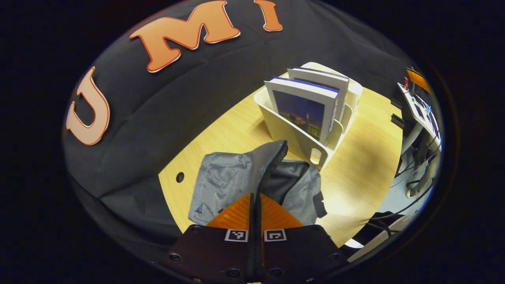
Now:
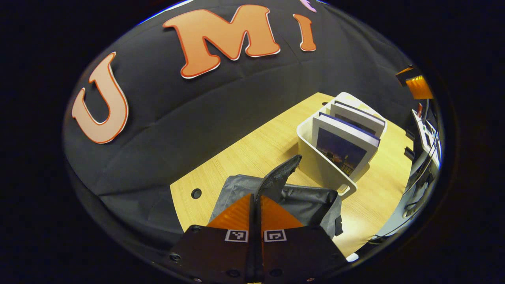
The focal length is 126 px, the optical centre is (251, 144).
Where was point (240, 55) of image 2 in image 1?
[199, 44]
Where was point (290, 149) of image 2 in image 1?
[262, 121]
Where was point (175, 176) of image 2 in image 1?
[160, 163]
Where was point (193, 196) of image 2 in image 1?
[178, 180]
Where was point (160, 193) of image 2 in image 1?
[152, 185]
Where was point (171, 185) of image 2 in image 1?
[159, 174]
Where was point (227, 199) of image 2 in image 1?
[203, 179]
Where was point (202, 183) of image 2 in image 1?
[185, 166]
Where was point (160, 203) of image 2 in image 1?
[154, 194]
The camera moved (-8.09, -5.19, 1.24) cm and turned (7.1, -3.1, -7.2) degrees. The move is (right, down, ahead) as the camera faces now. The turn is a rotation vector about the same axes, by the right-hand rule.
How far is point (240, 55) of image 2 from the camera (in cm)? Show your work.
Match in image 1: (199, 44)
Lens distortion: too large to triangulate
Depth by eye ≈ 32.0 cm
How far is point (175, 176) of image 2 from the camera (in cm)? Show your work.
Match in image 1: (160, 163)
Lens distortion: too large to triangulate
Depth by eye ≈ 52.4 cm
